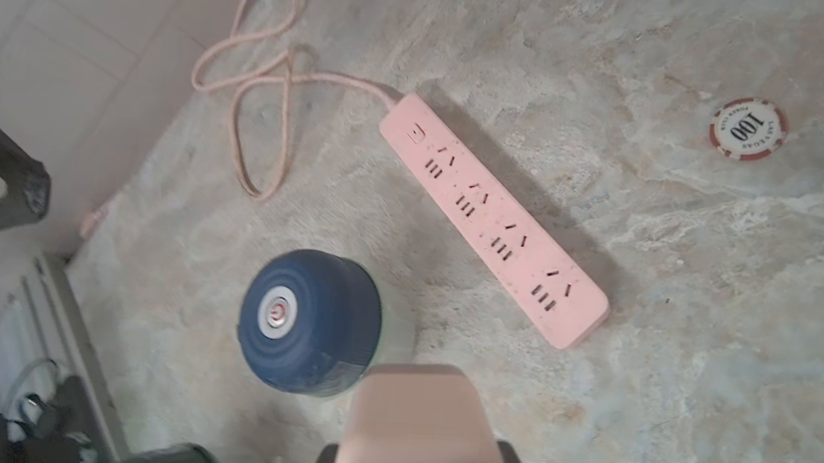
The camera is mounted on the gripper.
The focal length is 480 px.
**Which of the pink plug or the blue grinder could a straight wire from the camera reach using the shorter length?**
the pink plug

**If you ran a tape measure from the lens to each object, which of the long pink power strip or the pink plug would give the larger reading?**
the long pink power strip

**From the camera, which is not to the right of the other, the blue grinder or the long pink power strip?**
the blue grinder

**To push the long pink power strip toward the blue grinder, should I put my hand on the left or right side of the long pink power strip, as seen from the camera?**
right

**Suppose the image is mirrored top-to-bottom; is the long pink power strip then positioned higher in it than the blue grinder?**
no

